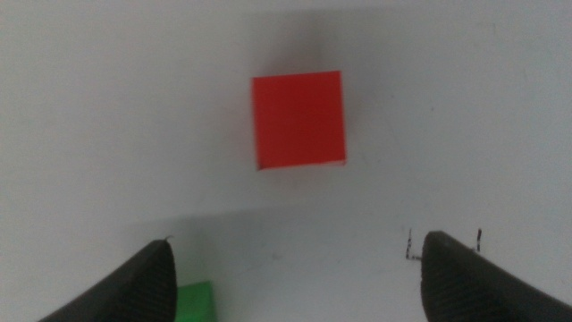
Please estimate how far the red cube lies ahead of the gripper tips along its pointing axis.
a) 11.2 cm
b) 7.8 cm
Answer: a
